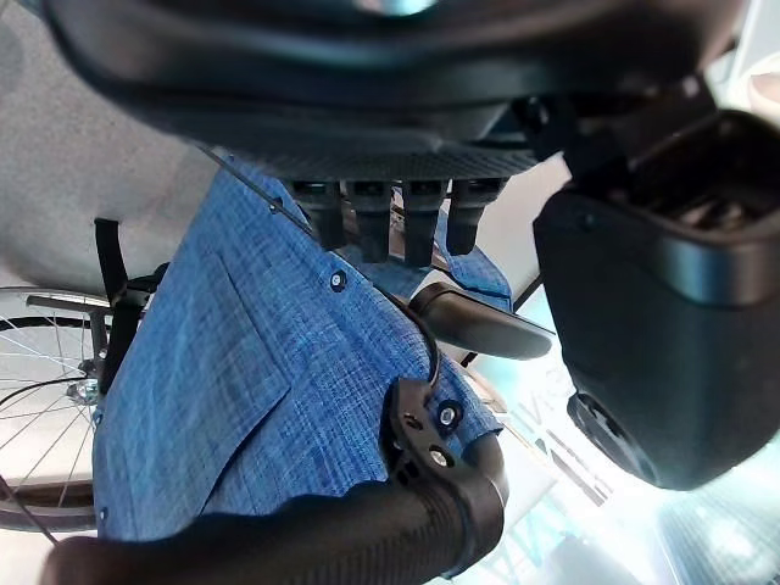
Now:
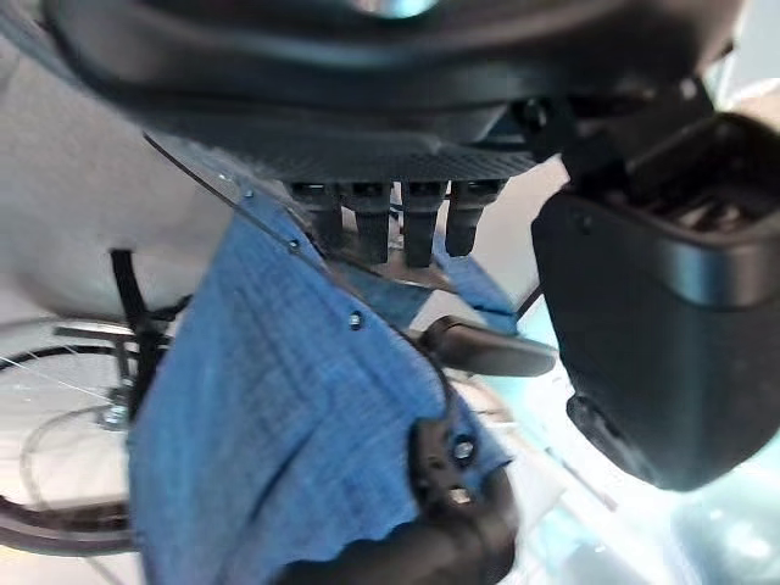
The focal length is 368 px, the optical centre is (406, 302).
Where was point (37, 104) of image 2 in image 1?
[27, 62]
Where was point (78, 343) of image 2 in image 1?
[54, 314]
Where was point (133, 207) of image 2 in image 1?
[120, 178]
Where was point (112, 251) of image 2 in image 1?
[96, 222]
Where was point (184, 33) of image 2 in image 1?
on the gripper
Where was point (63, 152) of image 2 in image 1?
[51, 115]
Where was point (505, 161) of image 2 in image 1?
on the gripper
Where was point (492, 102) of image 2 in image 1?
on the gripper
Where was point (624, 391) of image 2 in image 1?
on the gripper
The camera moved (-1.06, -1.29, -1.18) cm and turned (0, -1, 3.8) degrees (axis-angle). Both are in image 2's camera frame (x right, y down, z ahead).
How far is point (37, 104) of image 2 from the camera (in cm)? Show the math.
Match in image 1: (27, 62)
Lens distortion: too large to triangulate
Depth by eye ≈ 52.2 cm
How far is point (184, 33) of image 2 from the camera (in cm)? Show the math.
Match in image 1: it moves with the camera, so can't triangulate
Depth by eye ≈ 4.4 cm
